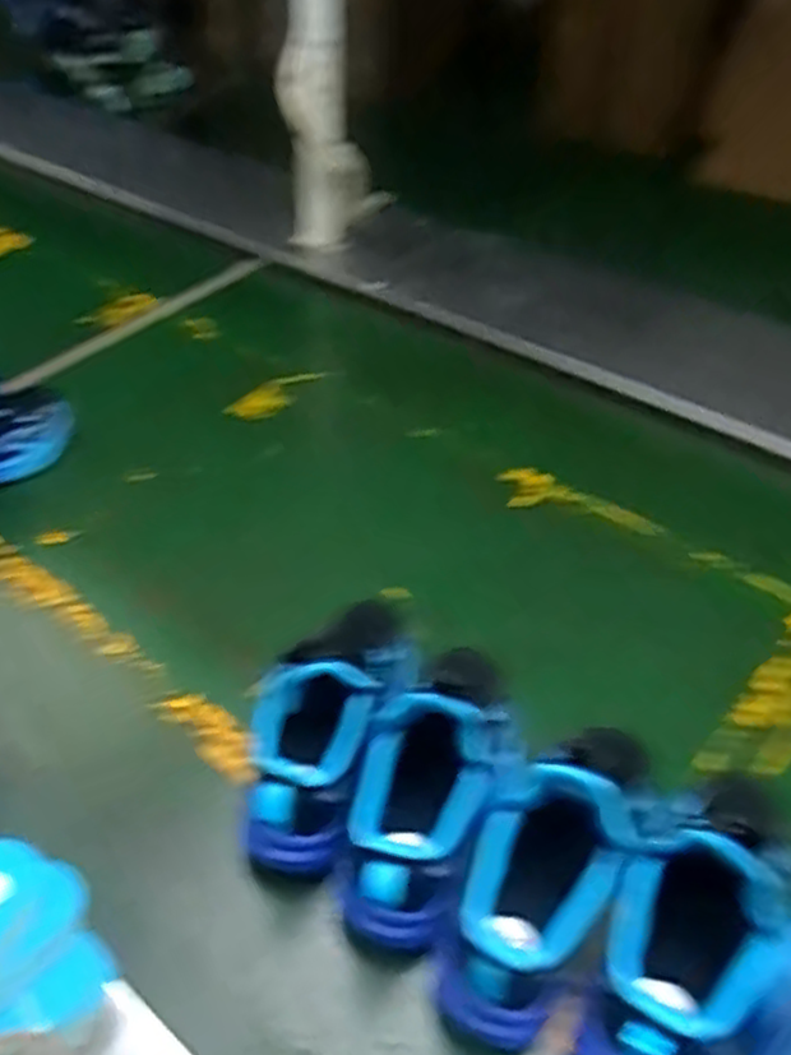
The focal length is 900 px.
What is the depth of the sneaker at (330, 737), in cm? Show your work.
Opposite edges: (374, 598), (257, 872)
Actual span across the line of sight ~ 20.9 cm
Span in pixels = sqrt((374 - 257)**2 + (872 - 598)**2) = 298 px
Depth = focal length * actual span / span in pixels = 900 * 20.9 / 298 = 63.1 cm
